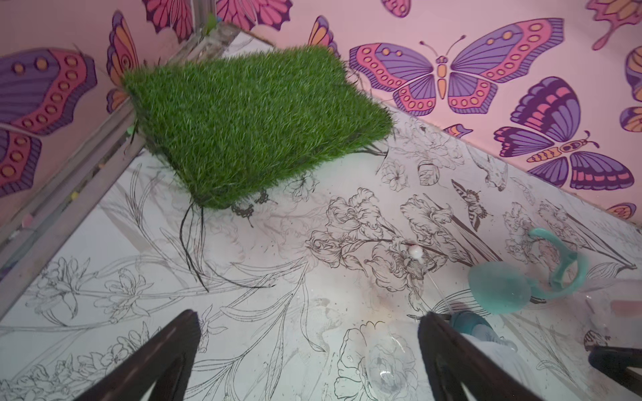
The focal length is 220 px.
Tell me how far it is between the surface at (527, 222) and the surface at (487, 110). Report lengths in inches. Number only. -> 8.9
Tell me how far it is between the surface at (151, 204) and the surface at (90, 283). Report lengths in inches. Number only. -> 3.5
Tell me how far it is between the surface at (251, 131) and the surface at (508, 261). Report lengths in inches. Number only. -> 18.4
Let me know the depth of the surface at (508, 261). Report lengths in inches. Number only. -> 15.2
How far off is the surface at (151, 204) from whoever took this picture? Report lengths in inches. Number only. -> 10.4
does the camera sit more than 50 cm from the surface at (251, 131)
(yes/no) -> no
